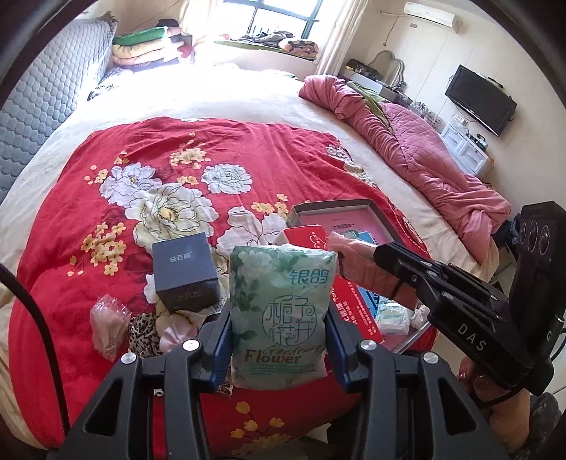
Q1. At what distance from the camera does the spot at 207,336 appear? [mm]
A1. 85 mm

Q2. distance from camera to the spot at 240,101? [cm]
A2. 74.8 cm

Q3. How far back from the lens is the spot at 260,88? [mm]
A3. 946 mm

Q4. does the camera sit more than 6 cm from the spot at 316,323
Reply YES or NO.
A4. YES

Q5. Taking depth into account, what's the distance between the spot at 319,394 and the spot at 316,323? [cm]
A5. 22.0 cm

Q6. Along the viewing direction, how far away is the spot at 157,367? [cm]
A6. 6.5 cm

